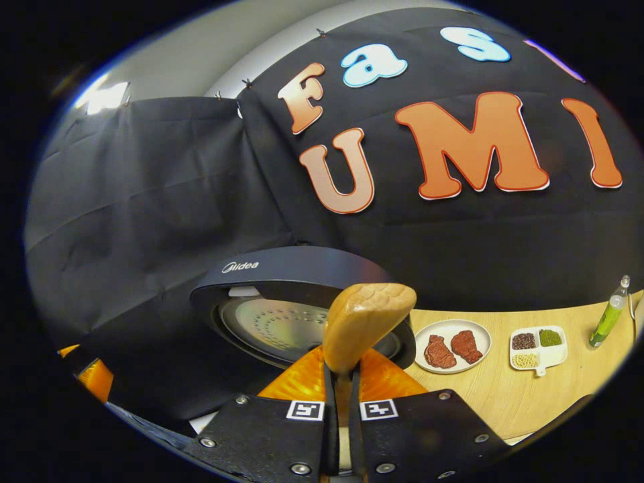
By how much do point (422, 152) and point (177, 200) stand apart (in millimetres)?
854

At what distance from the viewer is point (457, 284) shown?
1.826 feet

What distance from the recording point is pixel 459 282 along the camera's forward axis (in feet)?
1.799

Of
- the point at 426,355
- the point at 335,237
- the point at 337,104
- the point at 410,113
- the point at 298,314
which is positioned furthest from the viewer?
the point at 335,237

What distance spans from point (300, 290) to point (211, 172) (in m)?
0.907

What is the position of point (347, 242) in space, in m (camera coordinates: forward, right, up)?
(0.805, 0.096, -0.004)

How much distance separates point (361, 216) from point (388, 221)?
0.332 feet

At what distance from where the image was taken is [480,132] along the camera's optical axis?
0.368 meters

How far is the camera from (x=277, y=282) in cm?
11.6

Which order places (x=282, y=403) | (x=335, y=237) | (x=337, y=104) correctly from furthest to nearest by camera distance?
(x=335, y=237), (x=337, y=104), (x=282, y=403)

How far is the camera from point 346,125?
62.9 cm

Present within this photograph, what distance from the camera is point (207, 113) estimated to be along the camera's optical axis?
81.8 centimetres

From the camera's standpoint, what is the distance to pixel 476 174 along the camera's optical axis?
423mm

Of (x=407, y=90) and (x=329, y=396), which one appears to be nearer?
(x=329, y=396)

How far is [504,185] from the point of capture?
381mm

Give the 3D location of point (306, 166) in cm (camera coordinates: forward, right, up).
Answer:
(81.2, -6.3, 33.5)

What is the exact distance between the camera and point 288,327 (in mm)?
194

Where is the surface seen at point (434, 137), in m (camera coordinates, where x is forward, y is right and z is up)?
(0.461, 0.292, 0.317)

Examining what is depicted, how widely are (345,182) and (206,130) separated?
2.468ft

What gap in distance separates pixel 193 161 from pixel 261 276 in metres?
0.917

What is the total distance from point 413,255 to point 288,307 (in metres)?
0.560
